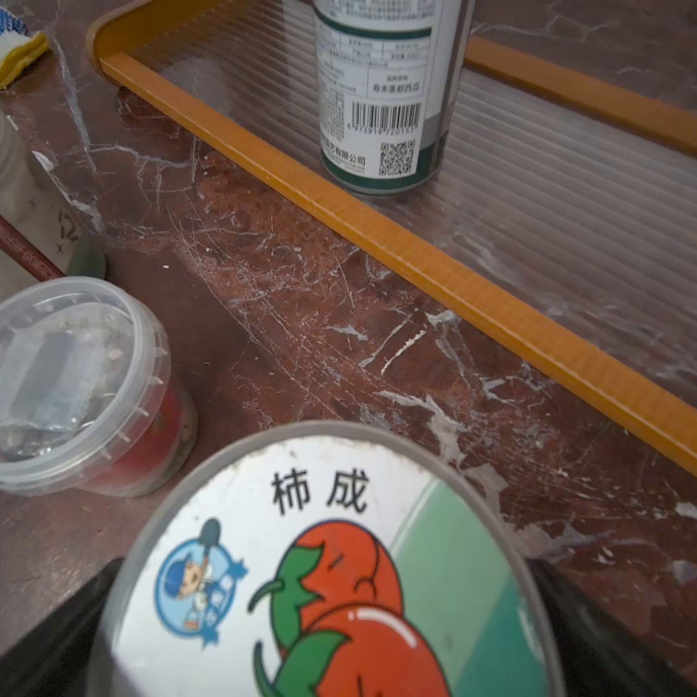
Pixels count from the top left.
Operator: Using the camera on my hand, how far up or down is the jar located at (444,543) from where I point, in metres? Positive means down.
Robot: -0.023
Operator: Is the target, the jar, left or right of where the fingers are?
Robot: right
